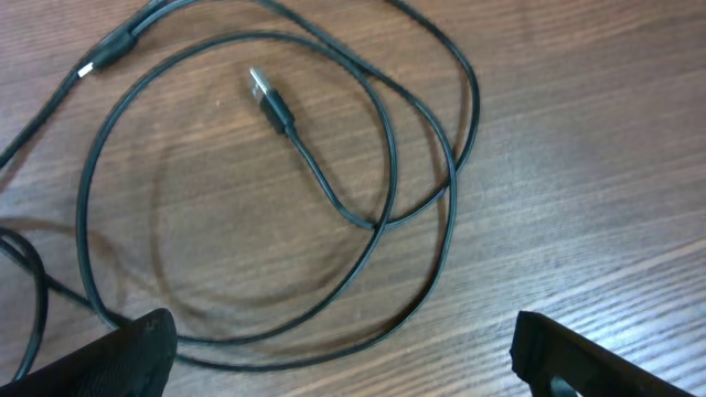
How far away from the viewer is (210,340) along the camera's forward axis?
0.534 ft

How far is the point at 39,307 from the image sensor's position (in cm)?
15.4

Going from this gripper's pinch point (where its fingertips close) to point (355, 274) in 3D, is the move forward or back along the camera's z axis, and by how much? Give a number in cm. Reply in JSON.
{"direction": "forward", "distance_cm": 7.5}

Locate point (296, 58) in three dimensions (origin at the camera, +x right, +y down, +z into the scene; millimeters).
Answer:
(-25, -66, 171)

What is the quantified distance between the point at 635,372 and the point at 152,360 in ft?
0.328

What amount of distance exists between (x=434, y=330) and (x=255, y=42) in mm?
163

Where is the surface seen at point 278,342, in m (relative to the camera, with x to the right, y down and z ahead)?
(-0.033, 0.067, 0.166)

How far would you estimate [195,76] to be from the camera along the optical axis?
0.166 metres

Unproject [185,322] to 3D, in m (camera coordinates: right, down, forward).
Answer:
(-0.074, 0.057, 0.162)

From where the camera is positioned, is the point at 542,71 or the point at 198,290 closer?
the point at 198,290

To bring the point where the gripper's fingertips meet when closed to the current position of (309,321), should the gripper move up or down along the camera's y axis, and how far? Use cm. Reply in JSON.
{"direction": "down", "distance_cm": 2.3}

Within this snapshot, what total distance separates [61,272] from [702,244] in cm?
31.9

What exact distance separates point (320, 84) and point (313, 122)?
0.019 meters

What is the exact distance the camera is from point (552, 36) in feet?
0.607

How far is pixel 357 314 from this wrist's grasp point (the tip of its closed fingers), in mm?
78

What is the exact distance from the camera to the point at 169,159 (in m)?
0.163

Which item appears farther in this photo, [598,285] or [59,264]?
[598,285]

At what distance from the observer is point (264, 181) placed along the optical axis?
0.550 ft

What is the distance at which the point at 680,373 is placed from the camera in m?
0.187

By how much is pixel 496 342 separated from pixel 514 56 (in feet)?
0.476

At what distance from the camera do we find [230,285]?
0.165 meters

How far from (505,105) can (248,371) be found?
180mm

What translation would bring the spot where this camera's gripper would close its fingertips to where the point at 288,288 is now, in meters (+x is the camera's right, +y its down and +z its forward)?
(-0.028, 0.008, 0.072)

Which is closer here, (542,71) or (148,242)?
(148,242)

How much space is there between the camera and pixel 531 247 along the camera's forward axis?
0.592 ft
